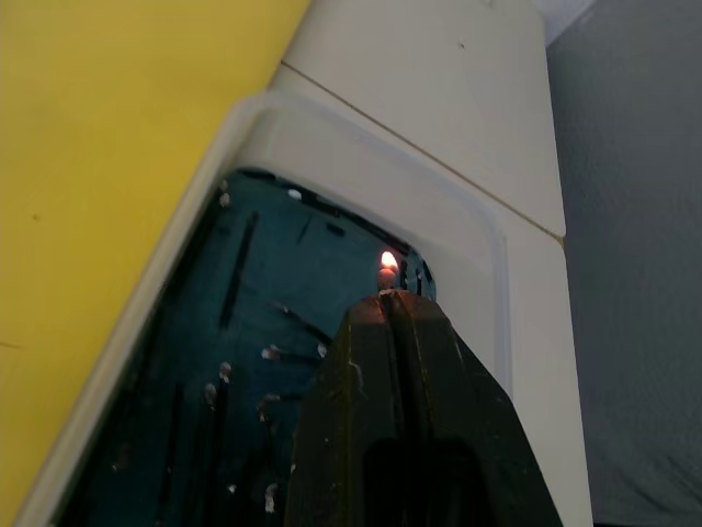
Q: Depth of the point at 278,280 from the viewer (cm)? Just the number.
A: 16.7
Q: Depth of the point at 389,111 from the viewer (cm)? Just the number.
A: 31.4
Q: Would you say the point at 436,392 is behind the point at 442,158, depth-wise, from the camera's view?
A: No
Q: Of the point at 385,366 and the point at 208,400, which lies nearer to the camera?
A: point at 385,366
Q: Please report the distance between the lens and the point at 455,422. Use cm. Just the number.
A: 6.0
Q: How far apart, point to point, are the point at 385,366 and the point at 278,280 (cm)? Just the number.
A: 10.5
